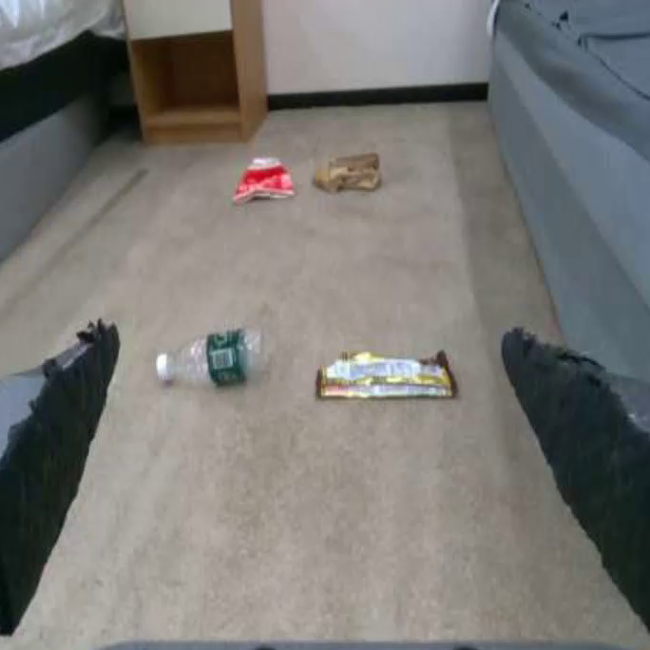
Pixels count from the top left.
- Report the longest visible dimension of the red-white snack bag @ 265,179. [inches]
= 5.6
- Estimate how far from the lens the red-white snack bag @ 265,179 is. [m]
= 1.266
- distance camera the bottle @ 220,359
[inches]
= 28.6
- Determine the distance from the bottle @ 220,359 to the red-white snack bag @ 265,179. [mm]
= 650
